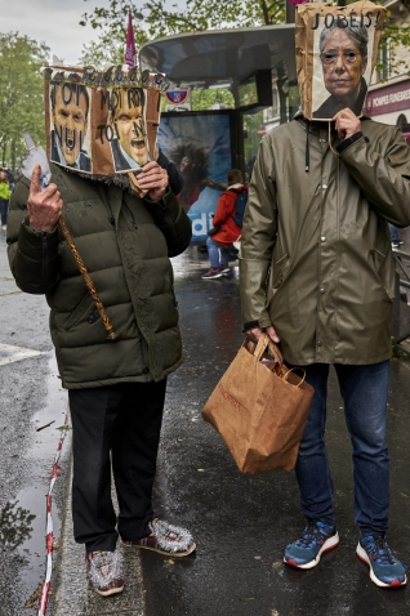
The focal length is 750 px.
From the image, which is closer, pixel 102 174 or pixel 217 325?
pixel 102 174

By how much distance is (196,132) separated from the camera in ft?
43.4

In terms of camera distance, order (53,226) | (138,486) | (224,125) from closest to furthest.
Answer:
(53,226)
(138,486)
(224,125)

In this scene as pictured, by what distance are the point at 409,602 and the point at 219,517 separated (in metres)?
1.08

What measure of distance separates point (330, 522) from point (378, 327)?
3.13 ft

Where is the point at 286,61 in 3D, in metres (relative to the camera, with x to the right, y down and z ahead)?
(1.13, -3.42, 10.35)

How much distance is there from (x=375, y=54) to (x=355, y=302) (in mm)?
978

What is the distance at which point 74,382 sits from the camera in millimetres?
2957

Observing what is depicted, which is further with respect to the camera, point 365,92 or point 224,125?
point 224,125

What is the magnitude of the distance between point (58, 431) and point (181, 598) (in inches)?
95.7

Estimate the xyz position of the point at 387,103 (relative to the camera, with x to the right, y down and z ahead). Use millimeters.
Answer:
(9124, -10223, 37463)

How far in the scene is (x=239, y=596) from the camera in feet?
10.00

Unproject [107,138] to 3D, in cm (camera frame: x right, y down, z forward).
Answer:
(-36, -63, 279)

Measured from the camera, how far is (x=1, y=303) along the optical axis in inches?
410

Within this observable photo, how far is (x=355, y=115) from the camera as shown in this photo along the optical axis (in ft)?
9.45

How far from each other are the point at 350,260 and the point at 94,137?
3.58 ft

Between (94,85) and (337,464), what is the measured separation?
8.63 feet

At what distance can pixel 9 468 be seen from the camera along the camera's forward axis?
4.63m

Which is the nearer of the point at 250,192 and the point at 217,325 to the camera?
the point at 250,192

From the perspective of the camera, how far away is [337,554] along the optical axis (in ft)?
10.9

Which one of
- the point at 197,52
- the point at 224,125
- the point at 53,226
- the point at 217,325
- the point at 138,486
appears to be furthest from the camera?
the point at 224,125

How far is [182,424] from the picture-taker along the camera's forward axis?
5171 millimetres

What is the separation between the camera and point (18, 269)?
2.77 metres
